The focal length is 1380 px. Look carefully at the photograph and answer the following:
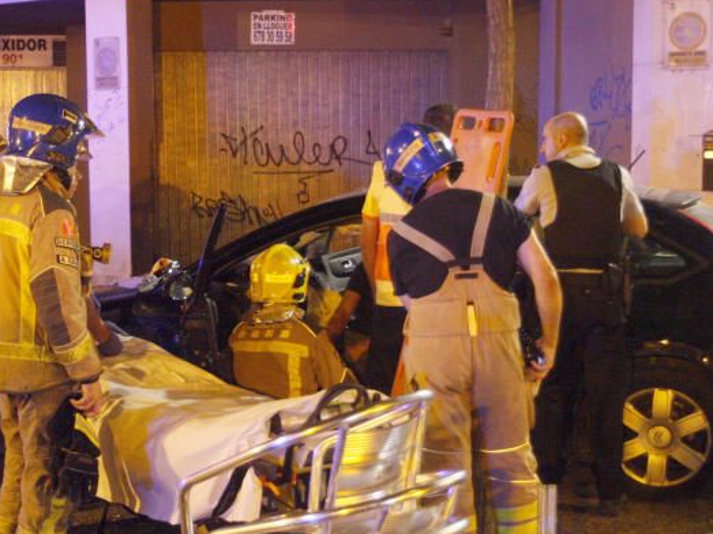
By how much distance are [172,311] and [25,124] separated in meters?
2.25

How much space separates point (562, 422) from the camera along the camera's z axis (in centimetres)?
708

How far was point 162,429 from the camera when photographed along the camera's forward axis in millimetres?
5103

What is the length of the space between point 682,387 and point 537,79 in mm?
8271

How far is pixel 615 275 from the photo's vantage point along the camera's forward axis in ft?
22.9

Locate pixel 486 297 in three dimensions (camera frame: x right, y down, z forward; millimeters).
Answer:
(502, 120, 5397)

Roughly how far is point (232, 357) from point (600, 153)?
7.11 m

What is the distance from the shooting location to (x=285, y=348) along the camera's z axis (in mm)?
5896

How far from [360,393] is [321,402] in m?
0.14

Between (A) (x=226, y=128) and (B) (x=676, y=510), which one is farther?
(A) (x=226, y=128)

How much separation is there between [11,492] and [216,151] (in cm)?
1128

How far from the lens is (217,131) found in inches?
654

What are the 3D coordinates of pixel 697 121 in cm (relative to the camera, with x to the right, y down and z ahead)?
(296, -126, 1226)

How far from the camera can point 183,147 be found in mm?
16676

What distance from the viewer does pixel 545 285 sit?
558 cm

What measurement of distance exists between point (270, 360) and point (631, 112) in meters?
7.52

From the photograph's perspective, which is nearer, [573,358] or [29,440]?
[29,440]

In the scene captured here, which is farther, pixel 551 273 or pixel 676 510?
pixel 676 510

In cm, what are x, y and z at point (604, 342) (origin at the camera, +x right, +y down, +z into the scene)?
(125, 38, 701)

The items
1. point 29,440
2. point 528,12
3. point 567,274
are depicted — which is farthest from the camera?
point 528,12

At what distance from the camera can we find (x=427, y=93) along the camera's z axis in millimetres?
16131

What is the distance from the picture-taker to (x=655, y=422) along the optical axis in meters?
7.21

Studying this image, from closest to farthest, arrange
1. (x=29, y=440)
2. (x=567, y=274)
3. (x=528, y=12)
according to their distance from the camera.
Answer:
1. (x=29, y=440)
2. (x=567, y=274)
3. (x=528, y=12)
